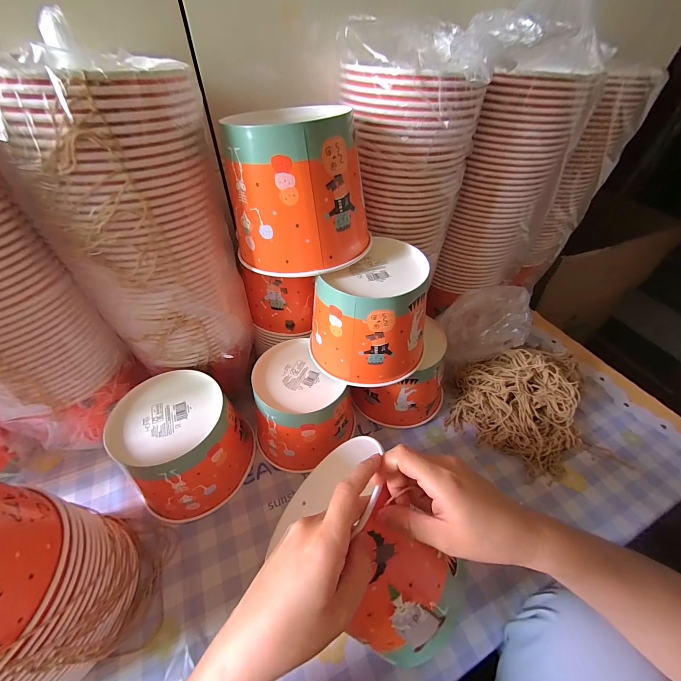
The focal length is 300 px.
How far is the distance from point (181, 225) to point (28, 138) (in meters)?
0.115

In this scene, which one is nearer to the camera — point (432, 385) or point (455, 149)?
point (455, 149)

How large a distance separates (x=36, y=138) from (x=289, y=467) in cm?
42.3

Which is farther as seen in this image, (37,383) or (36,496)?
(37,383)

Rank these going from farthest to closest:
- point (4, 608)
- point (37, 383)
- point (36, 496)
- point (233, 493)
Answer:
point (233, 493) → point (37, 383) → point (36, 496) → point (4, 608)

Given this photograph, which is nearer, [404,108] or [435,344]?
[404,108]

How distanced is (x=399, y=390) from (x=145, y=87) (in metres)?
0.412

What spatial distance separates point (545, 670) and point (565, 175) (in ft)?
2.119

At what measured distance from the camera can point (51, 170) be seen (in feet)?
0.739

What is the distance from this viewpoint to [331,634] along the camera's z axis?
17.2cm

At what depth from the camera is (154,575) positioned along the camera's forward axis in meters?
0.355

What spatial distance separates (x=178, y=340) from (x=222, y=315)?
0.063m

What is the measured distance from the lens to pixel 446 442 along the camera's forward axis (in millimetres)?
489

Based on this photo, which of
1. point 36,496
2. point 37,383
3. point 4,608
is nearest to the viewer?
point 4,608

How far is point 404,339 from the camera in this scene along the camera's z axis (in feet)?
1.159

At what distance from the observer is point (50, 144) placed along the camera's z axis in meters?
0.216

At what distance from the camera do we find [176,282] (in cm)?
32.0

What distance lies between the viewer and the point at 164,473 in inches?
12.84

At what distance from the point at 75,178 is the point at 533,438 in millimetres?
621

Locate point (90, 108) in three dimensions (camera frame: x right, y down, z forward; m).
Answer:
(-0.180, -0.167, 0.215)

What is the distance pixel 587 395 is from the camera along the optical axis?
22.26 inches

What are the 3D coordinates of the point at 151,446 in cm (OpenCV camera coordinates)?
(-21.5, 12.0, 33.6)

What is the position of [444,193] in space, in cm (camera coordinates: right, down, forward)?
(13.0, -18.5, 37.3)
